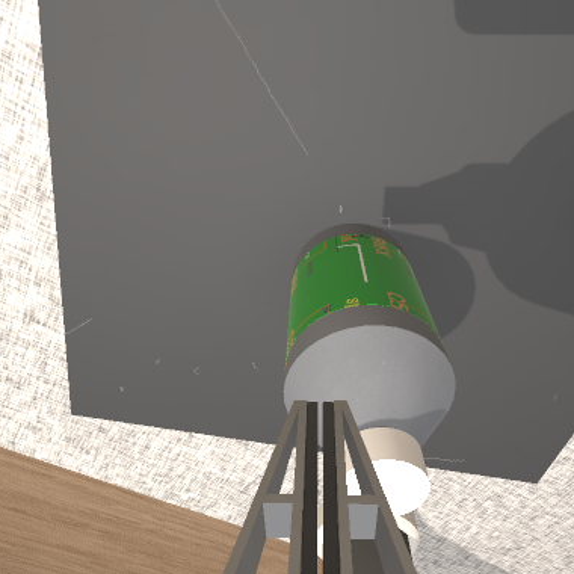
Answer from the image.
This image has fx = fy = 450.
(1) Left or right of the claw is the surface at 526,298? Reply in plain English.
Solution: It's right for the surface at 526,298.
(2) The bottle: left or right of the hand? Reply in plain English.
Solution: Right for the bottle.
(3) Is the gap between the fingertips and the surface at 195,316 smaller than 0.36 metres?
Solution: yes
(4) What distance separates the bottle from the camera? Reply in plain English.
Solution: Depth: 0.16 metres.
